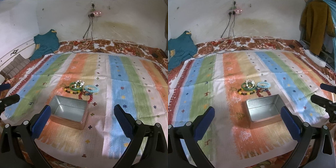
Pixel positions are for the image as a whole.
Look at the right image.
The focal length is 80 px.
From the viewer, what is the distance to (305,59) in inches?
33.83

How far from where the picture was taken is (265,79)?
483 millimetres

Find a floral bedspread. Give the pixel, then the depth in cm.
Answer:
(259,42), 95.3 cm

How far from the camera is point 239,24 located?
0.854m

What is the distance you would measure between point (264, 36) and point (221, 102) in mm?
1106

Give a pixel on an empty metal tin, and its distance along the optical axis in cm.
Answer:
[264, 111], 32.6 cm

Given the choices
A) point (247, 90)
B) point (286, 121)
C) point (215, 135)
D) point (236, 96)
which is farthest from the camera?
point (247, 90)

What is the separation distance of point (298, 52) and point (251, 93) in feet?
3.434

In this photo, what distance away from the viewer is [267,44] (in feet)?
3.149

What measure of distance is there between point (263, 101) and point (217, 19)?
109.3cm

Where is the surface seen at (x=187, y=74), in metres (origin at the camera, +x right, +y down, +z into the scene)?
(-0.489, -0.078, 0.463)

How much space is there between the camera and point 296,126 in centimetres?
6.7

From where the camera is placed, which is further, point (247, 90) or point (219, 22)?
point (219, 22)

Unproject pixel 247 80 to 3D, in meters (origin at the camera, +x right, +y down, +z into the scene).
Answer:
(-0.024, -0.020, 0.461)

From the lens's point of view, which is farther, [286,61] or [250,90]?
[286,61]

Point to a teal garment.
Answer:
(180, 50)

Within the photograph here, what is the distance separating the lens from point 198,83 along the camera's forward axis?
0.400 m

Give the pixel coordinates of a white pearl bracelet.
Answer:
(250,82)

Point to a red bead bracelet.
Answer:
(262,93)

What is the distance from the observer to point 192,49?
2.216 feet

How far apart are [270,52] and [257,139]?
0.834 meters

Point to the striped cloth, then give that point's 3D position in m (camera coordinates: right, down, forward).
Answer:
[206, 79], at (-0.273, -0.026, 0.435)

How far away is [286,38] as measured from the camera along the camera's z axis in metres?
1.125
